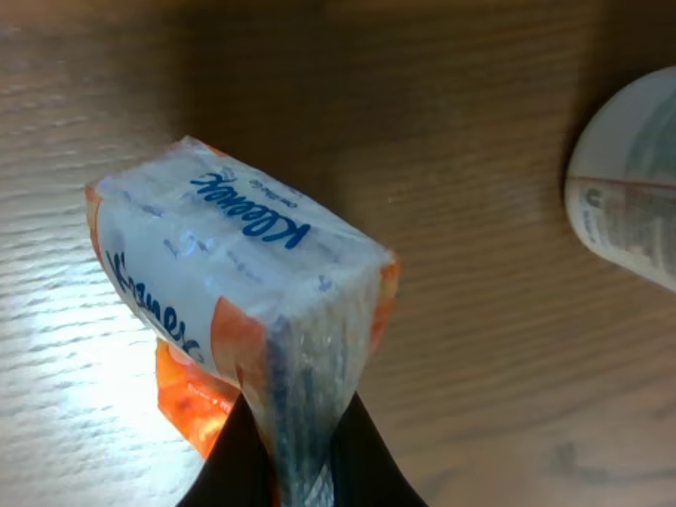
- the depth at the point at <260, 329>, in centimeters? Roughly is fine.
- 7 cm
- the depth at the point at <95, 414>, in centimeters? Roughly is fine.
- 15 cm
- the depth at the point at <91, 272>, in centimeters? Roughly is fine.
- 14 cm
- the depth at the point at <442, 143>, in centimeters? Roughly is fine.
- 16 cm
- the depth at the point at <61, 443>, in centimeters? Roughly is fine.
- 15 cm
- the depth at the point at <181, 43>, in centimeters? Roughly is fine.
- 12 cm
